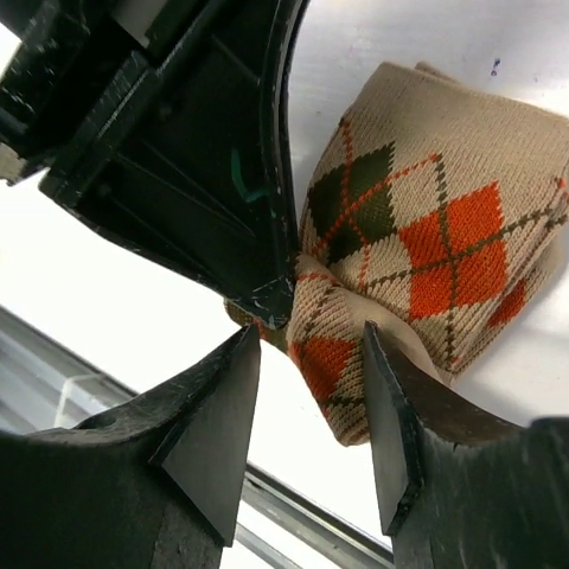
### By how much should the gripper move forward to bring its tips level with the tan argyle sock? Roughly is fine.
3 centimetres

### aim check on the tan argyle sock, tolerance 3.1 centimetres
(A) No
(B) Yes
A

